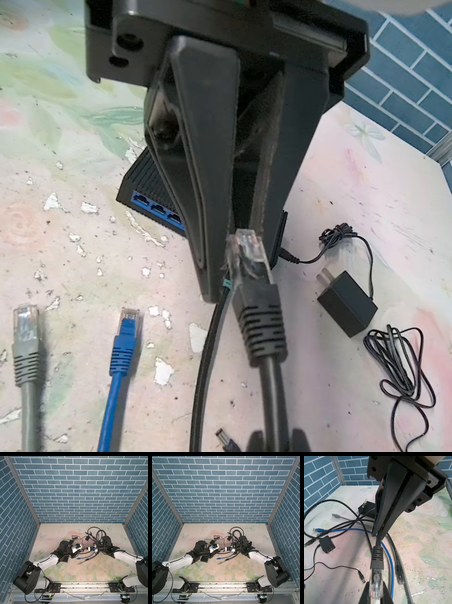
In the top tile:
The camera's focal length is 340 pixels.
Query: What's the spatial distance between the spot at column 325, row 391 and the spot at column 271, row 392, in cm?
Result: 22.3 cm
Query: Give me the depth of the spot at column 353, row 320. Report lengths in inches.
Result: 12.2 in
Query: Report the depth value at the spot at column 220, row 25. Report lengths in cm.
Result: 11.0 cm
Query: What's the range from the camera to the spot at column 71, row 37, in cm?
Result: 39.2 cm
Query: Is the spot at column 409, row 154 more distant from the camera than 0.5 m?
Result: Yep
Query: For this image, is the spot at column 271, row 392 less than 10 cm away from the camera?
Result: Yep
